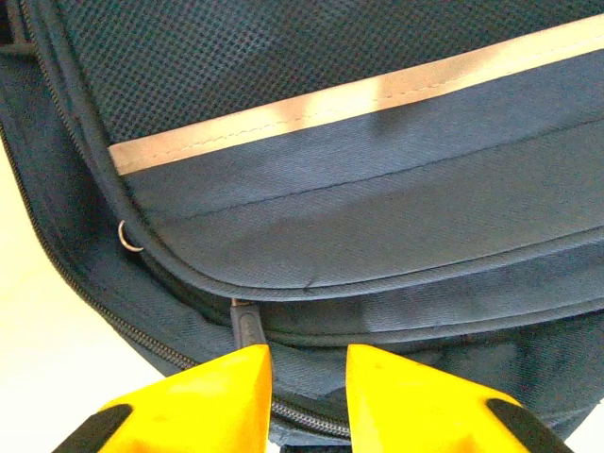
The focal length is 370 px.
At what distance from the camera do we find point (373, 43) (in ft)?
0.346

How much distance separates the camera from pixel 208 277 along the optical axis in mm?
126

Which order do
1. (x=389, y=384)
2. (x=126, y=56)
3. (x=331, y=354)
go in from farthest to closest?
1. (x=331, y=354)
2. (x=126, y=56)
3. (x=389, y=384)

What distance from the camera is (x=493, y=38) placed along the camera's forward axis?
105mm

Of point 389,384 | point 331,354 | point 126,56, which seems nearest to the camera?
point 389,384

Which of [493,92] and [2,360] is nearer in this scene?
[493,92]

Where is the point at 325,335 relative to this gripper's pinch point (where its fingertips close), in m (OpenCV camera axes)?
(0.007, 0.009, 0.054)

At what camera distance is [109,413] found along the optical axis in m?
0.061

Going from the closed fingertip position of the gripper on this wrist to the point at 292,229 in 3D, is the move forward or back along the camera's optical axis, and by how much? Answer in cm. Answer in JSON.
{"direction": "forward", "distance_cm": 3.0}

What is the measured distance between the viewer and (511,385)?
0.523ft

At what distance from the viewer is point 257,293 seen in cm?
12.6

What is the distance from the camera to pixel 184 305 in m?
0.149

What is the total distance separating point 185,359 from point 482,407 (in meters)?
0.110

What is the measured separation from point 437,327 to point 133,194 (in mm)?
121

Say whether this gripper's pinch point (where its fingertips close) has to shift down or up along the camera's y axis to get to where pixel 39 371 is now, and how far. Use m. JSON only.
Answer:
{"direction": "down", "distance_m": 0.037}

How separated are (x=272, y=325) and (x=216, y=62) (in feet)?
0.316

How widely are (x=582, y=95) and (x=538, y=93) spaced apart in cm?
1.4

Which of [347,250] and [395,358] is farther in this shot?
[347,250]

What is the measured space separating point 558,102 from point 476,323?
83 mm

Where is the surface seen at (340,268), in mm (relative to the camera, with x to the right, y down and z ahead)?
(12, 14, 122)

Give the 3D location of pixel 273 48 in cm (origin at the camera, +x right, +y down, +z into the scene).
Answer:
(-0.8, -5.1, 10.5)

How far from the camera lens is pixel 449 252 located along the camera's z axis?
0.396 feet

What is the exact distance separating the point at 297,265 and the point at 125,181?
0.200 ft

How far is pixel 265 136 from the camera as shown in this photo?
0.112m

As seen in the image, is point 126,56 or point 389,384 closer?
point 389,384

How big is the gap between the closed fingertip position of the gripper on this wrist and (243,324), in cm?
4.6

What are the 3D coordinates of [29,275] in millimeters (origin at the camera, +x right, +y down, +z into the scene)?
(-135, 24, 182)
